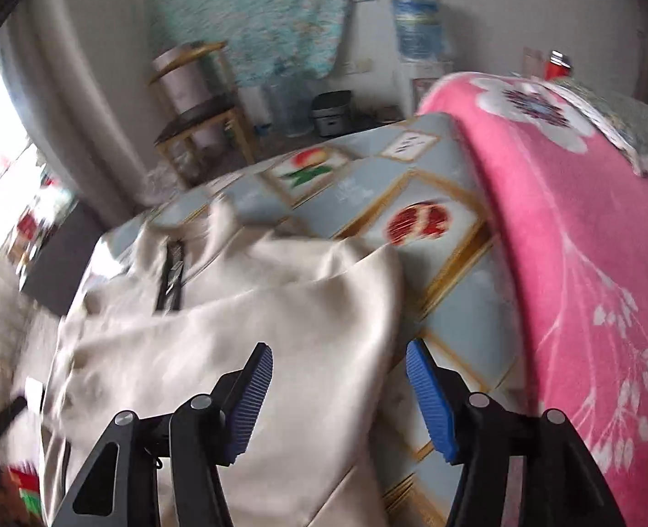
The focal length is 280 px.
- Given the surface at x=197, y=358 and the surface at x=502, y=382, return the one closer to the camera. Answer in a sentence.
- Pretty sure it's the surface at x=502, y=382.
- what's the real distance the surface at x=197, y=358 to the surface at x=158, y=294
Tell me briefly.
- Best guess: 5.1 in.
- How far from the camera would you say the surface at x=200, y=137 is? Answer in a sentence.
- It's 58.2 in away.
